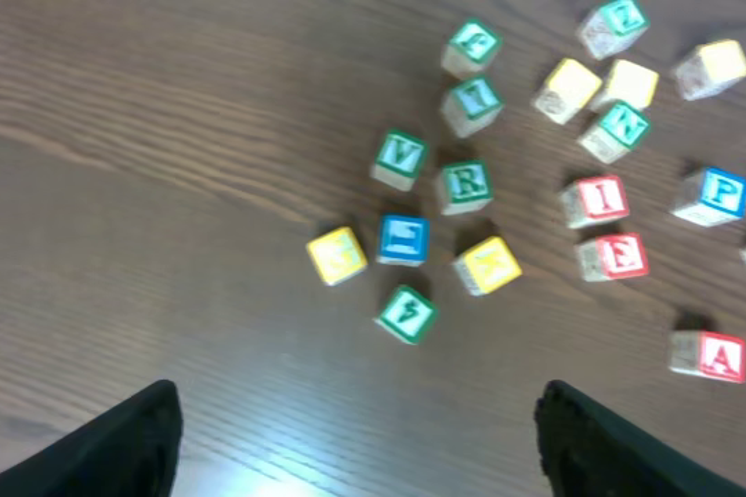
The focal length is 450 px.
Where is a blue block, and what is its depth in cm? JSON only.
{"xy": [405, 229], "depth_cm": 31.0}
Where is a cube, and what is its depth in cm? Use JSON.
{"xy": [713, 198], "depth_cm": 31.8}
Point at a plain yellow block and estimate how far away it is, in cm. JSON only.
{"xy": [335, 249], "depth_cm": 30.7}
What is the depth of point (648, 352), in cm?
32.8
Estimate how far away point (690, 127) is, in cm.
35.9
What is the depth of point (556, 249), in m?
0.340
